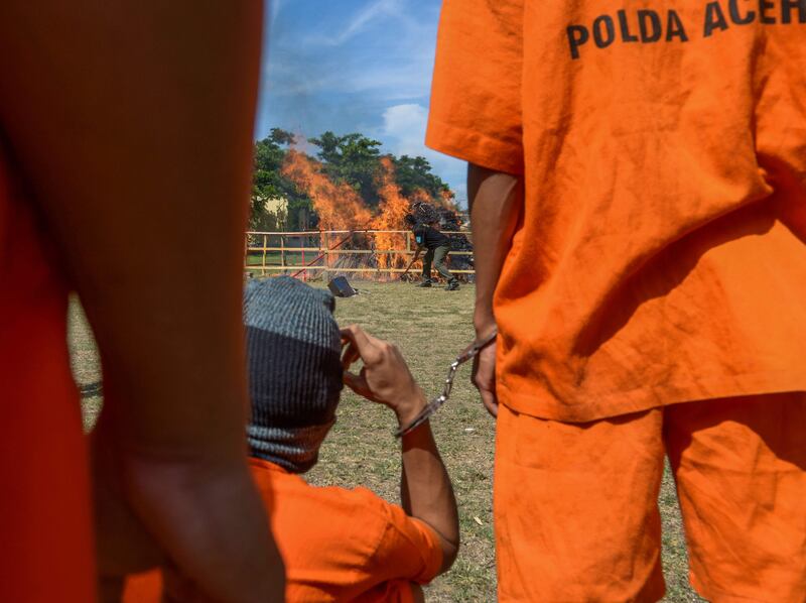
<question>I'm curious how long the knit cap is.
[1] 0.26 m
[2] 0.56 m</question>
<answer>1</answer>
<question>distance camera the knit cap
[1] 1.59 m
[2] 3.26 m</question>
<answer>1</answer>
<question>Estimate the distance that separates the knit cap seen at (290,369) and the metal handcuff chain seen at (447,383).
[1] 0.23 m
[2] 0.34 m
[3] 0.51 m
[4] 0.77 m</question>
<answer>1</answer>
